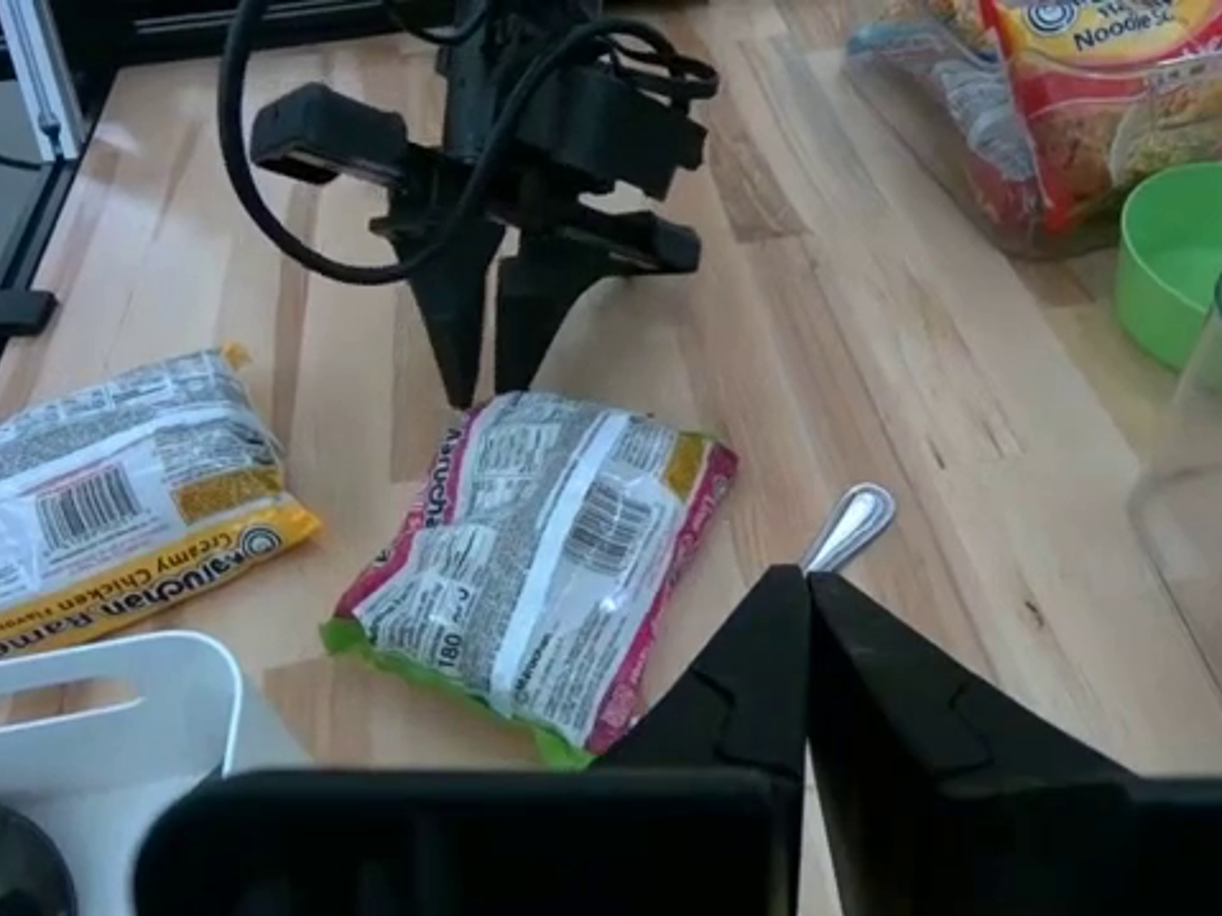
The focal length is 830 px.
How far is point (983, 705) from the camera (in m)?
0.068
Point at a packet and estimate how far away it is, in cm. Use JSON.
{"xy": [506, 600], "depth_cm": 27.3}
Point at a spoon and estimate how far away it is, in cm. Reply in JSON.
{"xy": [863, 514], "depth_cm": 33.4}
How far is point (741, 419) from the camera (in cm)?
36.7
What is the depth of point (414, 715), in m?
0.288
